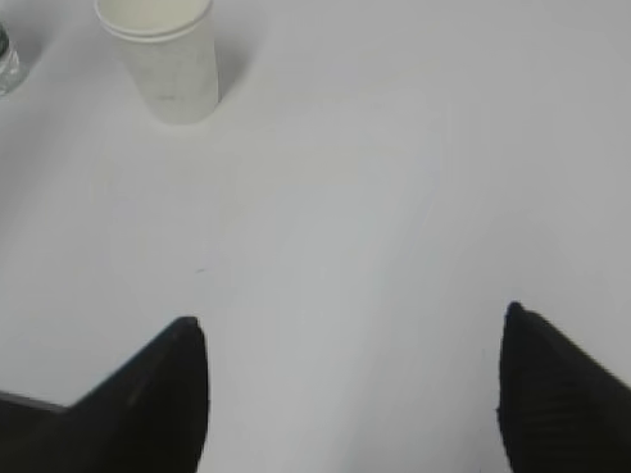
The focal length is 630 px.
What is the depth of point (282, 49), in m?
0.52
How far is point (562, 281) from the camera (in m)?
0.39
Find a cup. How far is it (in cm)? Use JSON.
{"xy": [160, 41], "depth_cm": 39.0}
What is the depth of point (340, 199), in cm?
43.0
